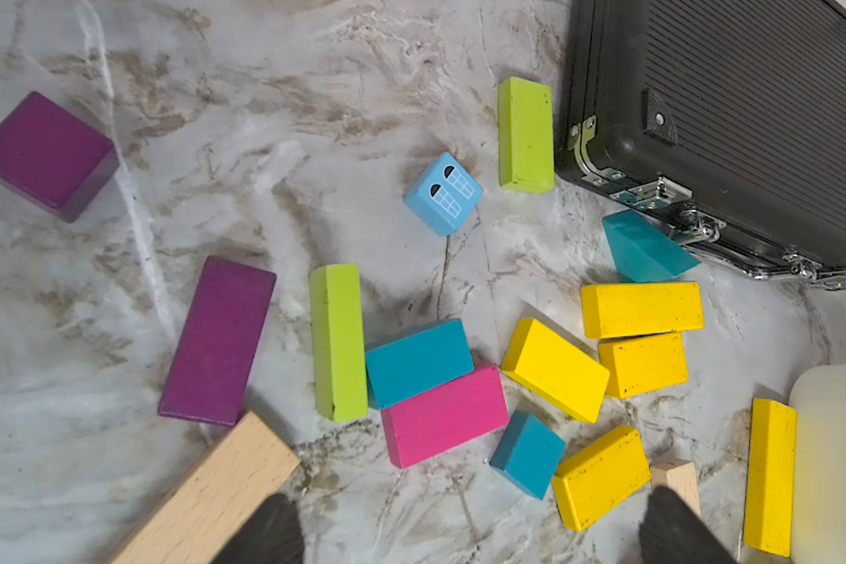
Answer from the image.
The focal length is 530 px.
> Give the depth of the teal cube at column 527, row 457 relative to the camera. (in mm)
272 mm
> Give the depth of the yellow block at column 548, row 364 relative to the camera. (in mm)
289 mm
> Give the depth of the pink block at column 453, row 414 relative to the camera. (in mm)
257 mm
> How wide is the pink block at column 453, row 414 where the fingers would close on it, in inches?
1.1 in
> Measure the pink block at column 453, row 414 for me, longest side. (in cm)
6.1 cm
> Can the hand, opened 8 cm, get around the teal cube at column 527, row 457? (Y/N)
Y
